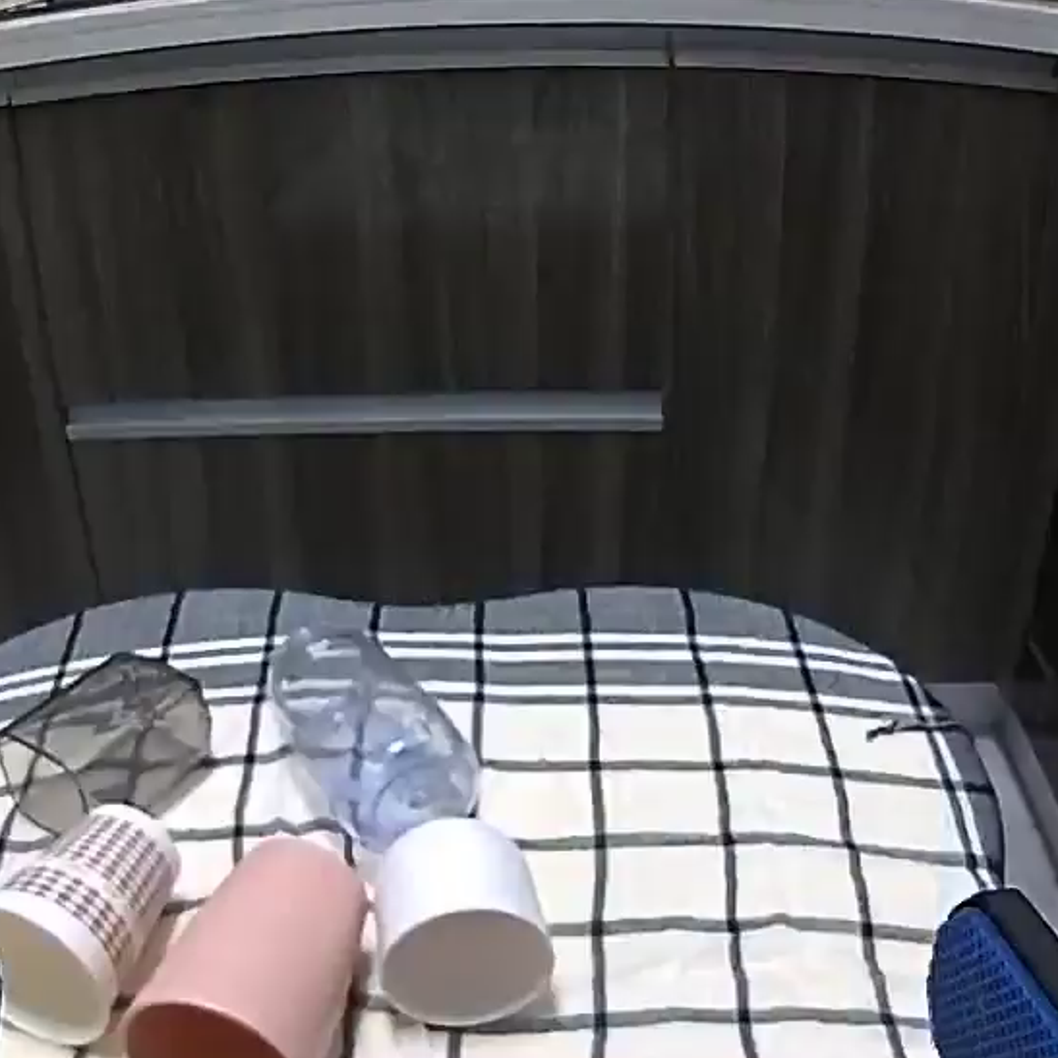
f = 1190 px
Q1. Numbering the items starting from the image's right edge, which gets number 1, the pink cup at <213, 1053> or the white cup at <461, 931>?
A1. the white cup

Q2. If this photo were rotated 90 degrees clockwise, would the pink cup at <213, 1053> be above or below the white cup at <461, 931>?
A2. above

